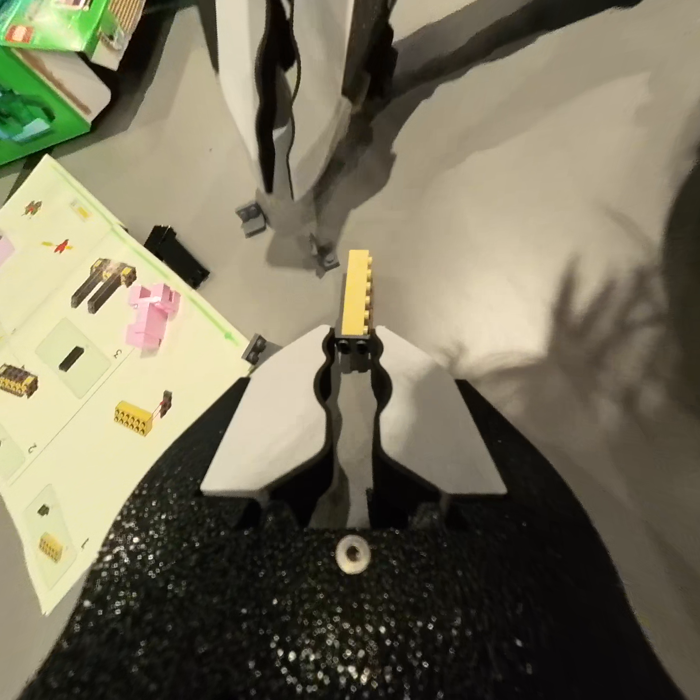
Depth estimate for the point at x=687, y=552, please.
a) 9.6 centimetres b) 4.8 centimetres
a) 9.6 centimetres

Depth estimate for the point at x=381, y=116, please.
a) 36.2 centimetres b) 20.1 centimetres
b) 20.1 centimetres

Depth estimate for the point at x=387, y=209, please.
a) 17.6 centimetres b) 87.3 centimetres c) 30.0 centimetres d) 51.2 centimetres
a) 17.6 centimetres

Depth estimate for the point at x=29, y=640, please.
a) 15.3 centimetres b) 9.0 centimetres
a) 15.3 centimetres

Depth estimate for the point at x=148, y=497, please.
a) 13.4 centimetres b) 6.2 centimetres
b) 6.2 centimetres

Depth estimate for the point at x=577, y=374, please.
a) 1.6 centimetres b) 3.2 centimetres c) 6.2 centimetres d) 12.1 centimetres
d) 12.1 centimetres

